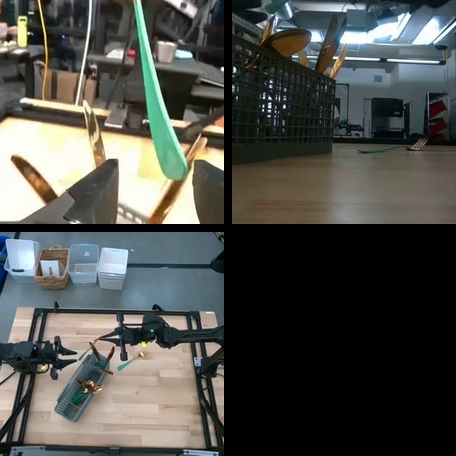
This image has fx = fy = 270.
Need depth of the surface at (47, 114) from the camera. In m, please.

~0.80 metres

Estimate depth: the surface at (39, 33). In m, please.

~3.13 metres

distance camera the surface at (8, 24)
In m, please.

~2.75 metres

